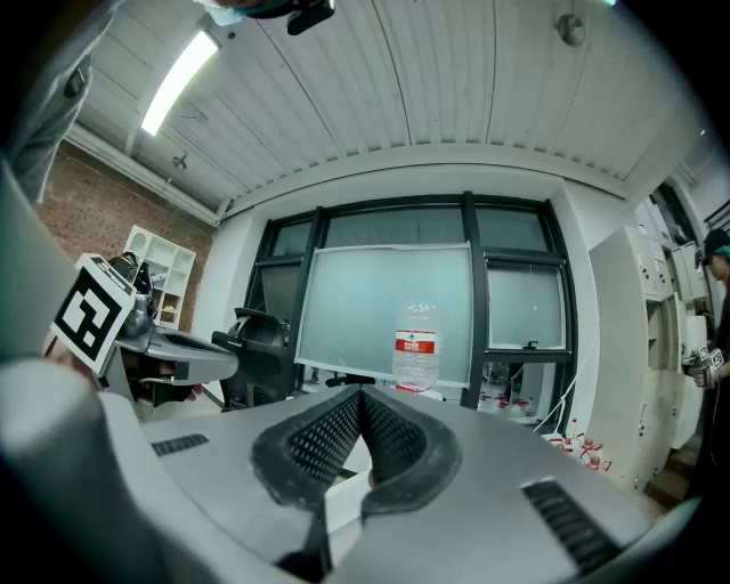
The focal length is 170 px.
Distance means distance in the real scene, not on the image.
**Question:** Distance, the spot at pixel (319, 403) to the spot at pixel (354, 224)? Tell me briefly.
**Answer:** Looks like 1.97m.

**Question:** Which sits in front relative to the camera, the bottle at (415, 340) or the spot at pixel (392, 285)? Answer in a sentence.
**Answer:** The bottle at (415, 340) is closer to the camera.

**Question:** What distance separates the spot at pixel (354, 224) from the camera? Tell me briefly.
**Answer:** Roughly 1.84m from the viewpoint.

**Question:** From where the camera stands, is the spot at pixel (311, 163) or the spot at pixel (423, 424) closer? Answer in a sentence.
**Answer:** The spot at pixel (423, 424) is in front.

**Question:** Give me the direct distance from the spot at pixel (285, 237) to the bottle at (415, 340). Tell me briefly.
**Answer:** Roughly 2.18m in a straight line.

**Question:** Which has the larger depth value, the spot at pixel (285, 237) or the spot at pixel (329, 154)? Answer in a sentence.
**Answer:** The spot at pixel (285, 237) sits farther back.

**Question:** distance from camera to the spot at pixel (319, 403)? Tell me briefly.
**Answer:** 0.08m, roughly.

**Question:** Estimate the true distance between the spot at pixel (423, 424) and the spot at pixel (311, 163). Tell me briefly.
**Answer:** Straight line: 2.20m.

